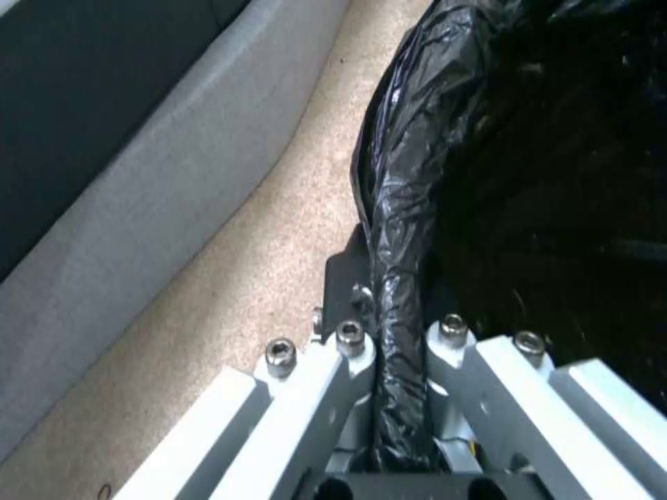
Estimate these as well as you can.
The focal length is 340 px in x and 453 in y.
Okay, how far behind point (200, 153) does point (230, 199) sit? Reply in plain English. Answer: 77 mm farther.
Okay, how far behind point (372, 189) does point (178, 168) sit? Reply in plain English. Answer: 332 mm farther.
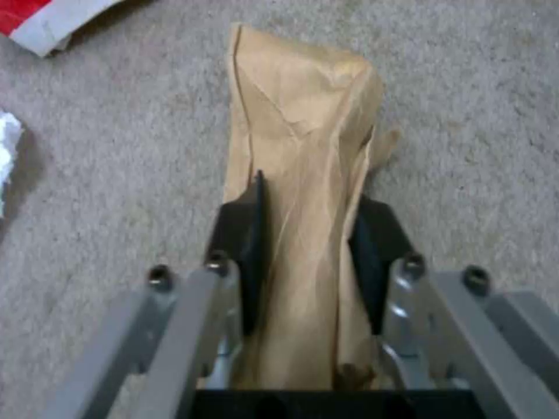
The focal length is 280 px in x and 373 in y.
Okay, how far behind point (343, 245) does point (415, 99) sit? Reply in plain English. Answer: 52 mm farther.
